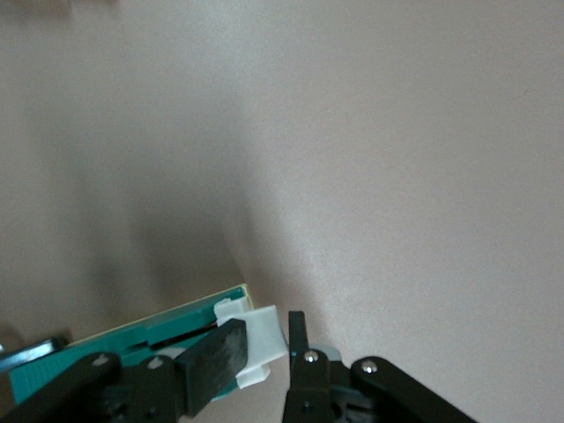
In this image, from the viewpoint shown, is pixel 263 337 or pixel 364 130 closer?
pixel 263 337

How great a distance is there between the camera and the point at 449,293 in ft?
0.689

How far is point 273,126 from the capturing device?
215 millimetres

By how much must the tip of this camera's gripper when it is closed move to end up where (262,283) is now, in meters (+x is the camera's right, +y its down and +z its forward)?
(-0.002, -0.018, 0.040)

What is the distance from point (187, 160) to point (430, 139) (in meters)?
0.156

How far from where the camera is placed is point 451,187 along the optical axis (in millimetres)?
218

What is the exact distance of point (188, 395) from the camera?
9.1 cm

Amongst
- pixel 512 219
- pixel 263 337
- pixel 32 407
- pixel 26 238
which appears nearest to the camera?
pixel 32 407

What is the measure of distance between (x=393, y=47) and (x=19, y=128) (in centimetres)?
24.2

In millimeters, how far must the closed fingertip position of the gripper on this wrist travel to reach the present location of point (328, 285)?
58

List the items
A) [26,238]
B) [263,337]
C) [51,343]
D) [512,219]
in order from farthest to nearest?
[512,219], [26,238], [51,343], [263,337]

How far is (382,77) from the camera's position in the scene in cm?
22.4

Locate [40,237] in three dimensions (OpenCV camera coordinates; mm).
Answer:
(-143, 14, 198)

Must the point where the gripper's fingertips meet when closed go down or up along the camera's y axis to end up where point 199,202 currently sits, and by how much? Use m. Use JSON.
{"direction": "up", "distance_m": 0.066}

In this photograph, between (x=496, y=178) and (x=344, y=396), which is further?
(x=496, y=178)

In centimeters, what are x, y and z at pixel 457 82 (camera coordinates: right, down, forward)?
(11.6, -8.8, 22.7)

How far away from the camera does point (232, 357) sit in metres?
0.135

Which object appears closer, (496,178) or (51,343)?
(51,343)

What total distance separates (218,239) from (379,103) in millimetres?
135

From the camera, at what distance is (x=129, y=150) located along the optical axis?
0.680 ft

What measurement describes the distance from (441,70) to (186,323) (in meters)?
0.222

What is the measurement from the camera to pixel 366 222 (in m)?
0.212

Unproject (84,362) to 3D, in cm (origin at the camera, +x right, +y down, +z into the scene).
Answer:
(-6.6, 4.9, 11.1)

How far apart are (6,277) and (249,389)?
15.4 centimetres

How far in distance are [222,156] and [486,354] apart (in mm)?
203

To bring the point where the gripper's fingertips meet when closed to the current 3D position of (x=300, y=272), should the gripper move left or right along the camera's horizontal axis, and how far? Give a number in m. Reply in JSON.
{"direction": "right", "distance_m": 0.021}

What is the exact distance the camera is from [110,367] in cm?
10.9
